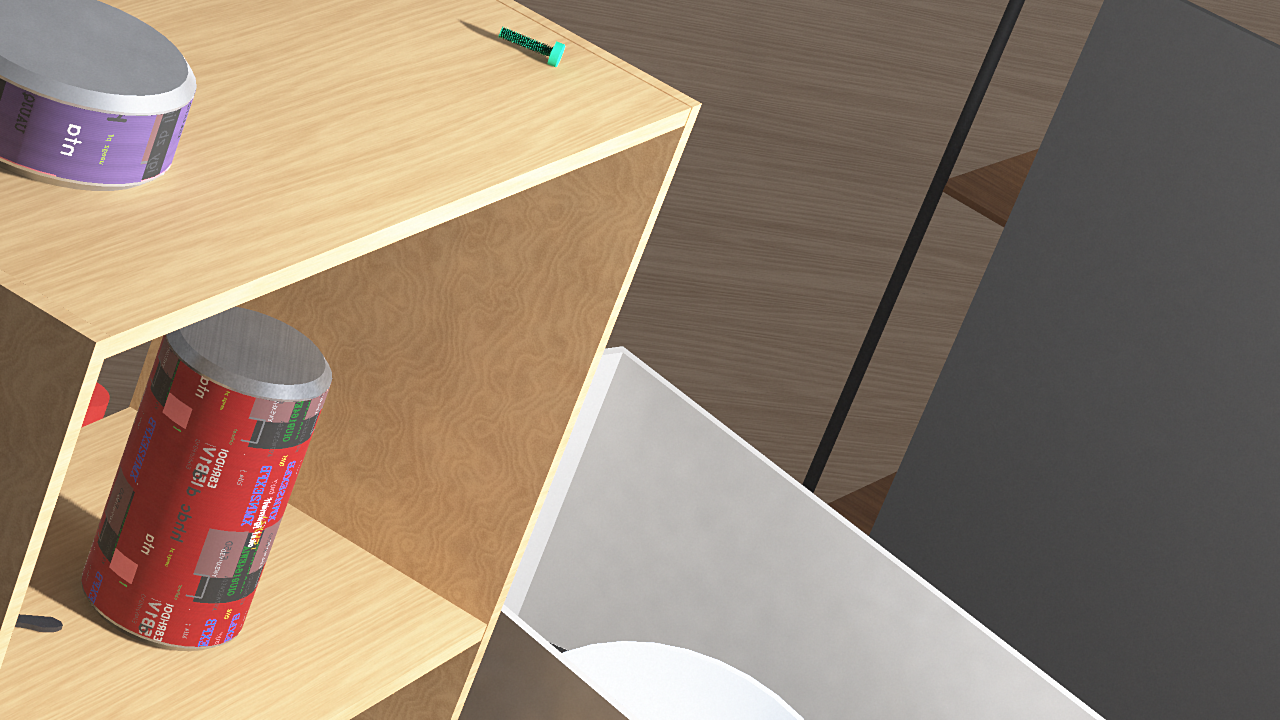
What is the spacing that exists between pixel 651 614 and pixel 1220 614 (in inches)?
11.30

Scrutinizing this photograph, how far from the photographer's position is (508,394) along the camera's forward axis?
1557 millimetres

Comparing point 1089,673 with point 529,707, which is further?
point 1089,673

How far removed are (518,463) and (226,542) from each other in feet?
0.496

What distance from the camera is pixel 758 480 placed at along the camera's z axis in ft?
6.238

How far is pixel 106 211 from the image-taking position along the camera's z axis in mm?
1222

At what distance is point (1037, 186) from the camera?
6.173 feet

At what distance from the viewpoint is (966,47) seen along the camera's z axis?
638.3 cm

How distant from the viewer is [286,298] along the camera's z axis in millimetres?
1596

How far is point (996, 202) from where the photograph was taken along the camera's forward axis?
2975mm

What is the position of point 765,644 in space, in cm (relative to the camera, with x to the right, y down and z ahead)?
(6.2, 14.1, 190.8)

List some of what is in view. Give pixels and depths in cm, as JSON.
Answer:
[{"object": "bolt", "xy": [534, 45], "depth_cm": 147.3}]

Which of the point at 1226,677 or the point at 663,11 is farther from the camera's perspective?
the point at 663,11

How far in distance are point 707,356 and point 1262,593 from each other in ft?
9.941

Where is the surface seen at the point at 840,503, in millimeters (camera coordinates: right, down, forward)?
(165, 118, 3153)

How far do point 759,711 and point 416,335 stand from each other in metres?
0.349

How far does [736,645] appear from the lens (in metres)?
1.921
